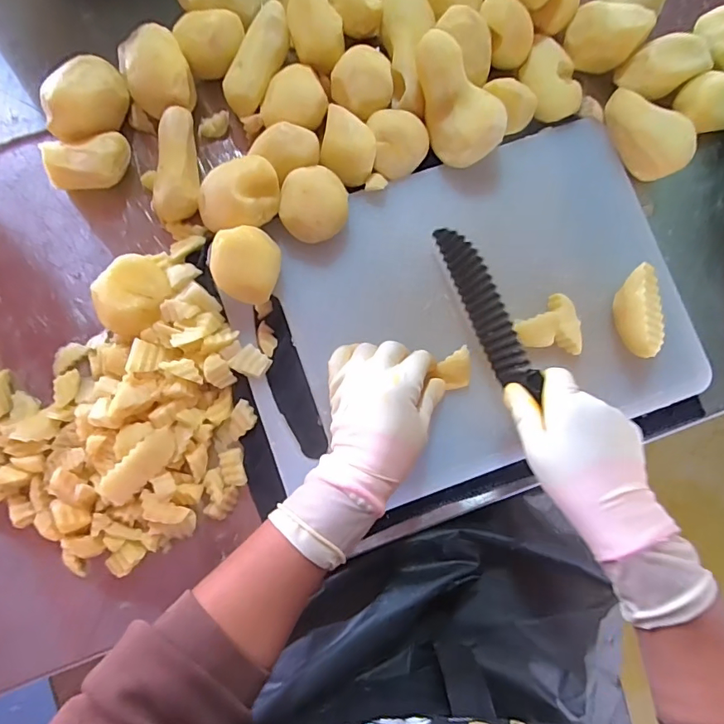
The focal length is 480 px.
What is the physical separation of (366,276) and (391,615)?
0.927 feet

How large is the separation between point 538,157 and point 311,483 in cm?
34.7

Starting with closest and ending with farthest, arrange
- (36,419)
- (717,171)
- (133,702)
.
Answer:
(133,702)
(36,419)
(717,171)

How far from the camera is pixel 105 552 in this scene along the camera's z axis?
0.407m

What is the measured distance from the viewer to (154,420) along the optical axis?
15.44 inches

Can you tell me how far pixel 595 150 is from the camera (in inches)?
16.98

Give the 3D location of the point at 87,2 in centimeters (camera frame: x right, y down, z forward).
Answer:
(-27.2, -35.6, 47.5)

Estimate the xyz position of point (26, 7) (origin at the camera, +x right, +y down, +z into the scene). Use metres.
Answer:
(-0.320, -0.338, 0.457)

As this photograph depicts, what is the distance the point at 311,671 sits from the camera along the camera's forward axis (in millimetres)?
371

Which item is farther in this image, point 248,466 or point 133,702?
point 248,466

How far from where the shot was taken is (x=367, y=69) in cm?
40.3

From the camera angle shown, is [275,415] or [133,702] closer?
[133,702]

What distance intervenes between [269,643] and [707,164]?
556mm

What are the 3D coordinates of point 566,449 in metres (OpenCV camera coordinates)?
(0.138, 0.059, 0.325)

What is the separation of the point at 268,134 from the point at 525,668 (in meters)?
0.468

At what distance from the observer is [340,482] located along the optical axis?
1.103 ft

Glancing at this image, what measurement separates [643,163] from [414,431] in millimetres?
315

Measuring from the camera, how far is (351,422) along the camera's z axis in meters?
0.355

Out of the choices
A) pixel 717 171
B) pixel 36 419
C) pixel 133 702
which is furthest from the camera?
pixel 717 171

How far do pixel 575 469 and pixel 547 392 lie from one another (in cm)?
5.8

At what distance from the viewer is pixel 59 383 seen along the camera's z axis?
16.08 inches

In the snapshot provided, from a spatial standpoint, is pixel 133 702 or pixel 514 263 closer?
pixel 133 702

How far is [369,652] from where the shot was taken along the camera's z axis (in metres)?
0.389
